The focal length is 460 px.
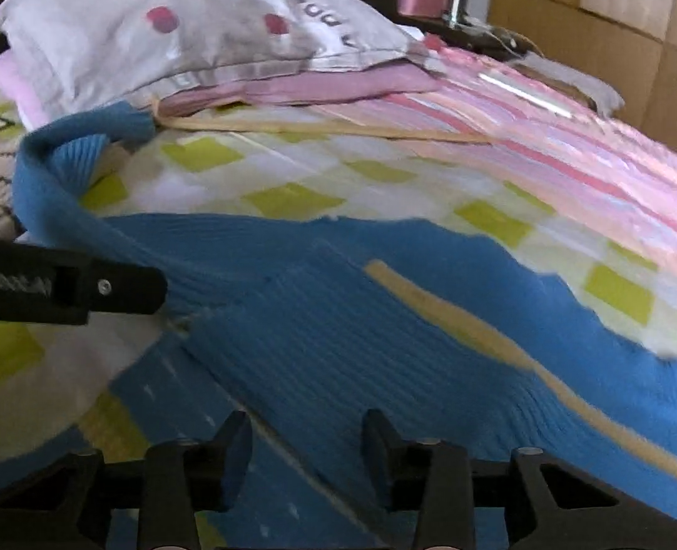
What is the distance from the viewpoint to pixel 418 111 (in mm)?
648

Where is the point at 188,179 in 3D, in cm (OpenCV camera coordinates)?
(-11.5, -7.5, 34.4)

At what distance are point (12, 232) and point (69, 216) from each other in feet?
0.215

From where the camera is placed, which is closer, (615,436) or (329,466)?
(329,466)

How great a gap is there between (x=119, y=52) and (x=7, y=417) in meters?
0.379

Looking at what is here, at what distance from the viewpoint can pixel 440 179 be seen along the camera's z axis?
0.411 metres

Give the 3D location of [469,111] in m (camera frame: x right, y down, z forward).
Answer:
(0.209, -0.259, 0.689)

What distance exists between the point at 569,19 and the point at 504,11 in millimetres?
323

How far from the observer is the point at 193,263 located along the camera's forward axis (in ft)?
0.745

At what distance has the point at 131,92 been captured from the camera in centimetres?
39.9

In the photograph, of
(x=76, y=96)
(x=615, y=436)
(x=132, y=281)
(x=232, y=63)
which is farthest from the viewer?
(x=232, y=63)

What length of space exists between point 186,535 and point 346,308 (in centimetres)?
16.3

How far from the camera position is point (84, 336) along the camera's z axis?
202mm

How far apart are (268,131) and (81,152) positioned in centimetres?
21.7

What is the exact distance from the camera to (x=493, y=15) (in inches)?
75.75

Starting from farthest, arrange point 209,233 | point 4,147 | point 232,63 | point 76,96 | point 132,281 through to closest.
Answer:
point 232,63, point 76,96, point 4,147, point 209,233, point 132,281

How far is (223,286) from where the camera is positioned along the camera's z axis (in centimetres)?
21.8

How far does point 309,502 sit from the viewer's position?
0.150 metres

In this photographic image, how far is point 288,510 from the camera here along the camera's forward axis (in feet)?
0.479

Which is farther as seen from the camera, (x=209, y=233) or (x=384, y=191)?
(x=384, y=191)

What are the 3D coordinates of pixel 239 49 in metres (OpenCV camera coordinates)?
(-0.112, -0.268, 0.496)

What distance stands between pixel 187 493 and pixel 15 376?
168 mm

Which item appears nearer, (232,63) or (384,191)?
(384,191)
